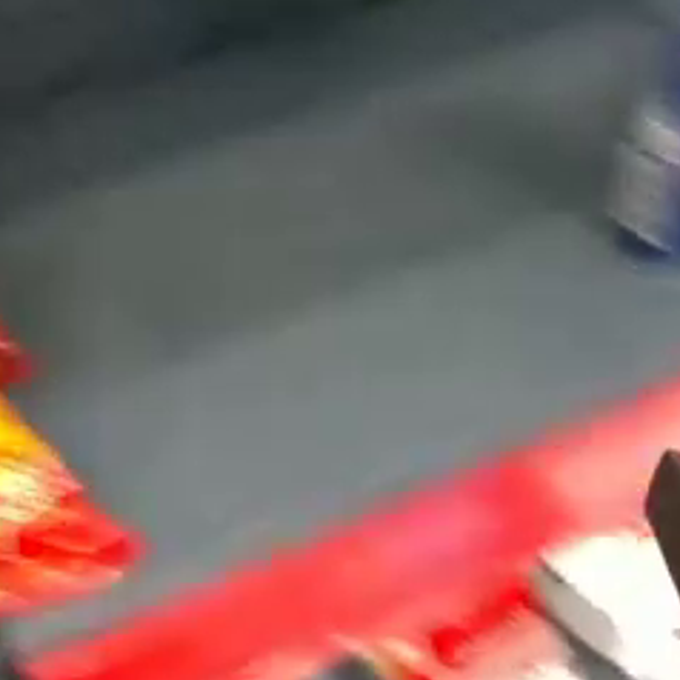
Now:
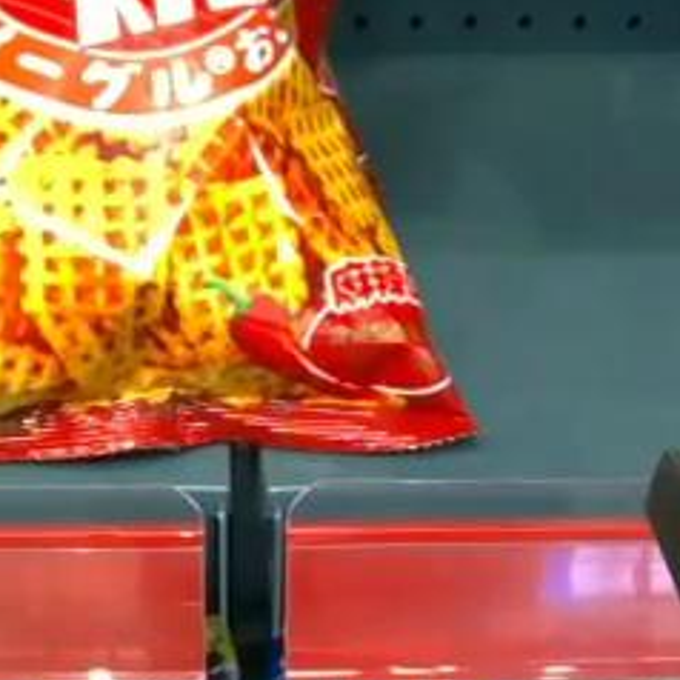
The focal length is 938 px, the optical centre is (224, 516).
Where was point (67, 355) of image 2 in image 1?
out of view
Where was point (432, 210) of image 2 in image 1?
[77, 365]
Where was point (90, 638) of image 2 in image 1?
out of view
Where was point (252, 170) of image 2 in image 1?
out of view
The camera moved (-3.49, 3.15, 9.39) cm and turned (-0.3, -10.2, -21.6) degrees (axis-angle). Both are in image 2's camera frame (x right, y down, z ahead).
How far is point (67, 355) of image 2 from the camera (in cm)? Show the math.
Match in image 1: out of view, so can't triangulate
Depth ≈ 20.4 cm
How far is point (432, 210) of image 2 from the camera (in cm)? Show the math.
Match in image 1: (77, 365)
Lens distortion: small
Corrected for the turn = (77, 365) rotated by (0.3, 10.2, 21.6) degrees = (307, 349)
Shift in y = 349 - 210 = 139 px
Pixels from centre = 349 - 516 = -167 px
Depth = (focal length × move down - pixels from centre × move ahead) / shift = (938 × 3.15 - (-167) × 9.39) / 139 = (2954.7 - (-1568.13)) / 139 = 4522.83 / 139 = 32.5 cm
